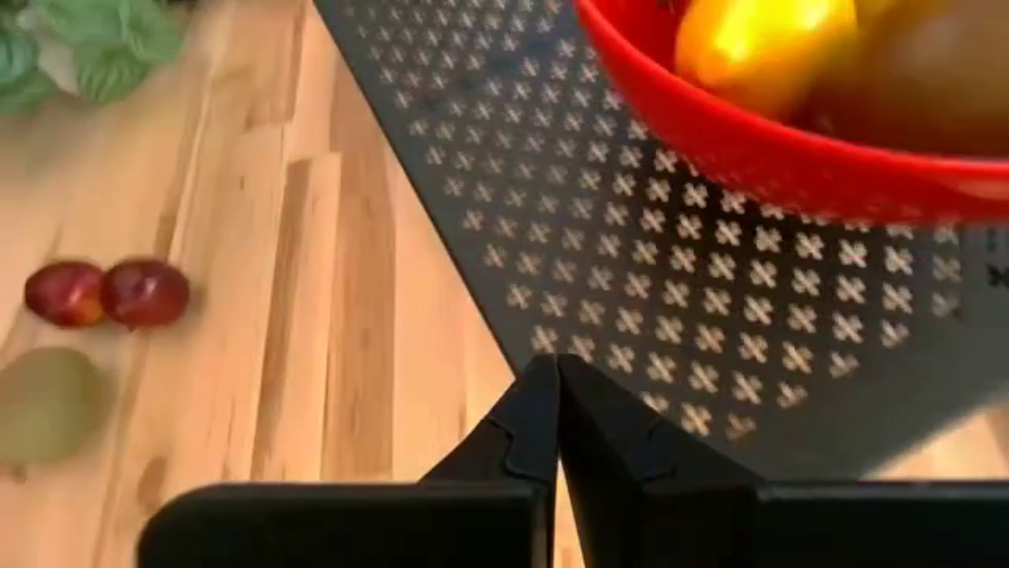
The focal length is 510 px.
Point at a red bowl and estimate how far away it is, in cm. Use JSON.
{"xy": [828, 179], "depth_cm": 9.0}
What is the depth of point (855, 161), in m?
0.080
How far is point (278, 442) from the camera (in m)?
0.299
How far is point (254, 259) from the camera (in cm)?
35.4
